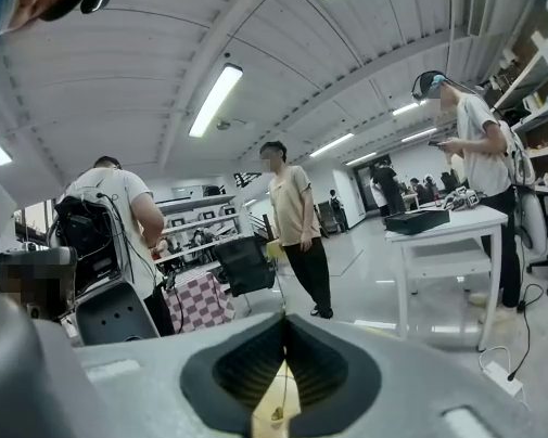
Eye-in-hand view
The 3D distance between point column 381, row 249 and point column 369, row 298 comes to 5.6ft.
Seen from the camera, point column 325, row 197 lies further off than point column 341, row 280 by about 11.2ft.
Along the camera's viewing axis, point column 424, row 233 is 2.0ft out.
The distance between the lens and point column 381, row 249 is 9.4ft.
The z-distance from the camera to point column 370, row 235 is 13.6ft.
